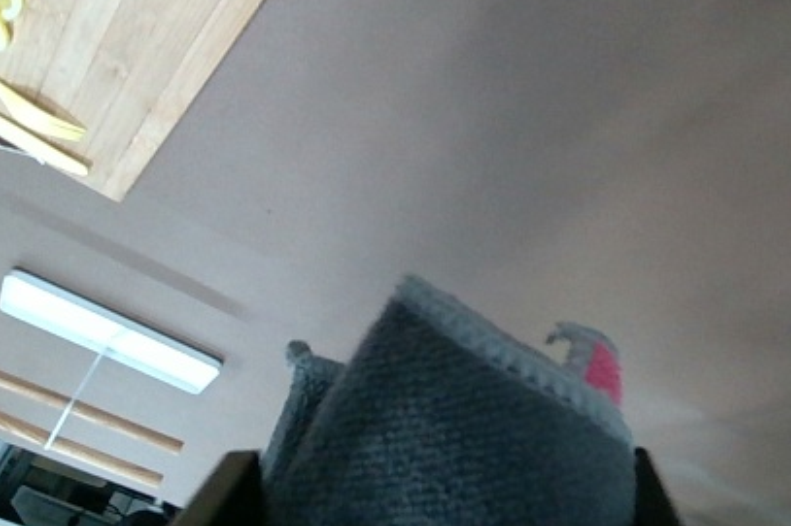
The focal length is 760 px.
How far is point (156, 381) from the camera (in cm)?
94.0
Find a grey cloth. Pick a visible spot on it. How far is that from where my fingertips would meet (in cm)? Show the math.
Where the fingertips would meet: pixel (439, 472), depth ≈ 16.4 cm
Grey cloth: pixel (451, 476), depth ≈ 13.1 cm
Ahead = object depth - fingertip depth = 13.1 - 16.4 = -3.3 cm
Right of the fingertips ≈ 0.4 cm
Down from the fingertips ≈ -1.1 cm
Distance = √(ahead² + right² + down²) = √((-3.3)² + 0.4² + (-1.1)²) = 3.5 cm
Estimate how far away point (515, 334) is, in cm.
67.5
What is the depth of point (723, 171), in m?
0.471
